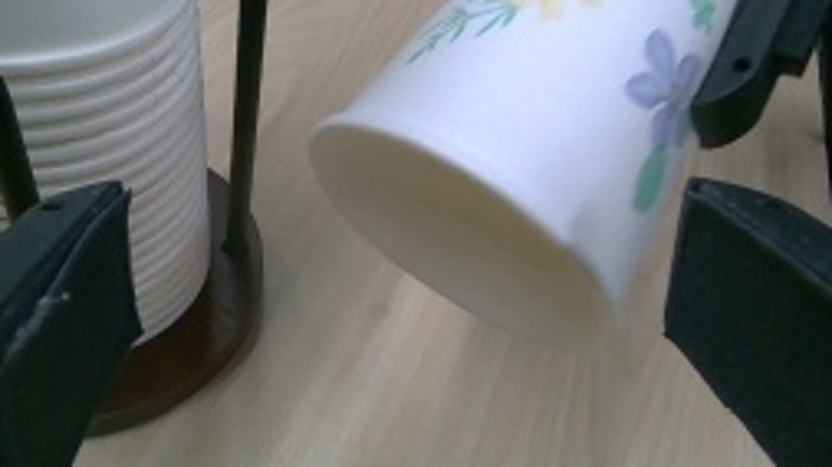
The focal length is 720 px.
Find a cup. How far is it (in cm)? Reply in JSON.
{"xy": [498, 156], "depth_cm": 10.9}
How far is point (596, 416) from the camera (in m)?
0.218
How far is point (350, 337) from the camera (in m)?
0.227
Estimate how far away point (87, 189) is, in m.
0.091
